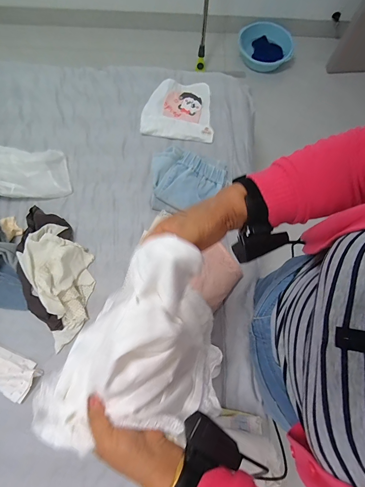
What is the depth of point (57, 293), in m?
0.692
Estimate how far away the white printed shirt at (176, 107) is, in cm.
90.9
